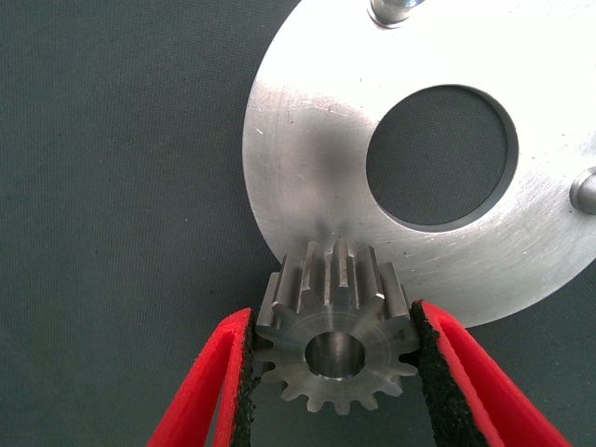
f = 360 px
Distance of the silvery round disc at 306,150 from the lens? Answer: I'd say 12.3 cm.
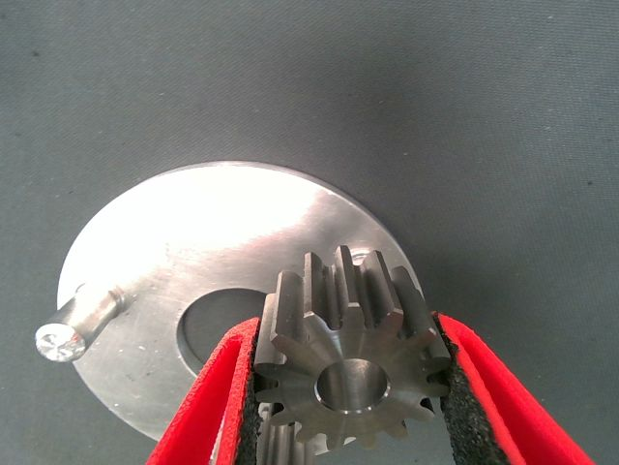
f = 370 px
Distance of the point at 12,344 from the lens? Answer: I'd say 14.9 cm.
